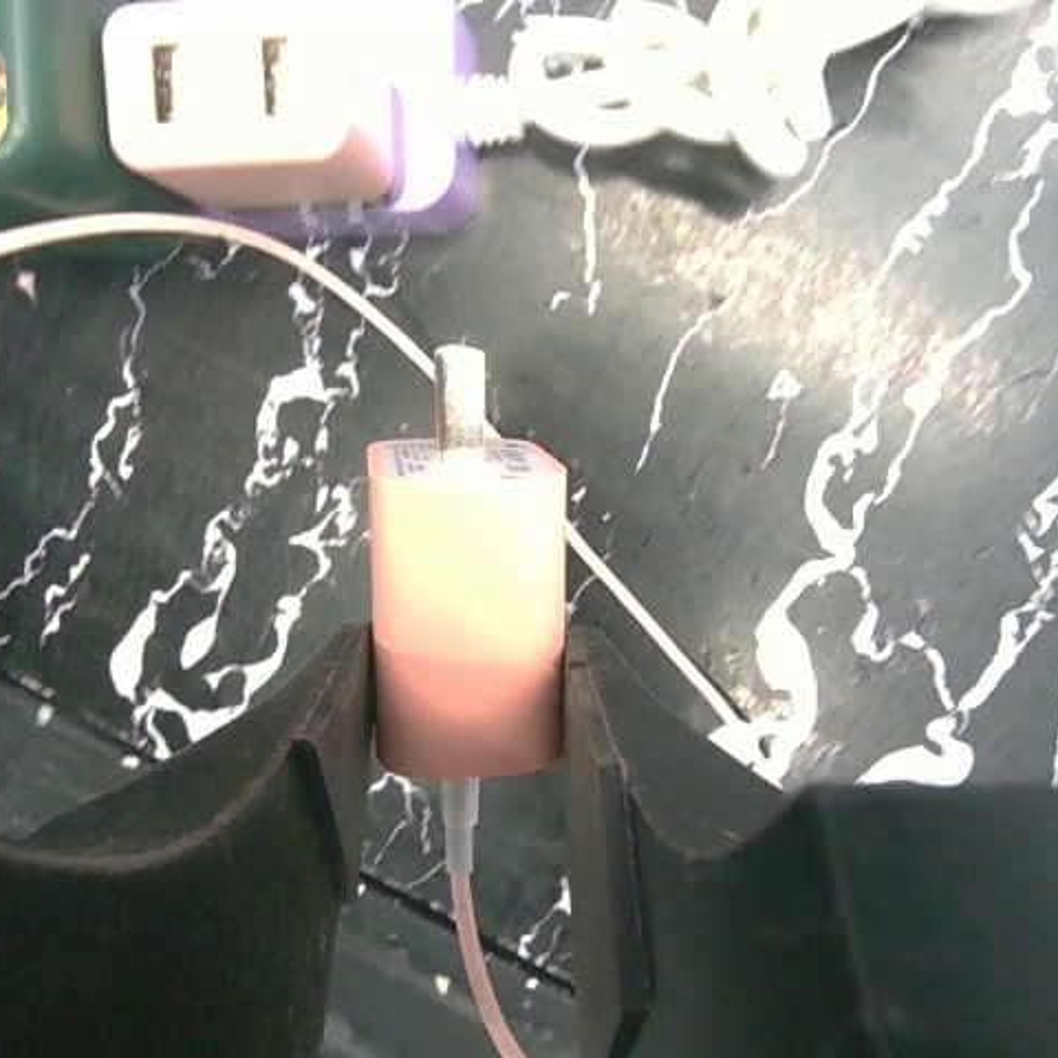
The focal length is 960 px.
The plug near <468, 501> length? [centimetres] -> 6.0 cm.
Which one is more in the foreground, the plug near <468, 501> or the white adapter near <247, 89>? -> The plug.
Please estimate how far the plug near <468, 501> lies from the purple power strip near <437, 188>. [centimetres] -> 9.7 cm.
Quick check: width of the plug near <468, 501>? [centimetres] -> 2.6 cm.
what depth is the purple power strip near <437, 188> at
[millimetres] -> 195 mm.
